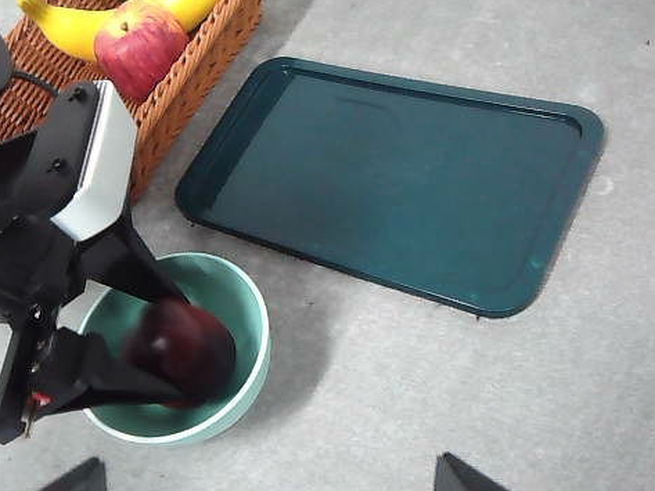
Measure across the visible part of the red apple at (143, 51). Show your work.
Physical size ~ 5.6 cm
Edges: (105, 24), (168, 69)
Size in pixels = sqrt((168 - 105)**2 + (69 - 24)**2) = 77 px
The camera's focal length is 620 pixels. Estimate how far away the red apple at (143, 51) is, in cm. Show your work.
Depth = focal length * physical size / size in pixels = 620 * 5.6 / 77 = 45.1 cm
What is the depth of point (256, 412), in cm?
38.3
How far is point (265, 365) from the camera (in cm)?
32.5
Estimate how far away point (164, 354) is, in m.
0.319
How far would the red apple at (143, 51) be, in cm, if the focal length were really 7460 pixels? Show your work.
Depth = focal length * physical size / size in pixels = 7460 * 5.6 / 77 = 542.5 cm
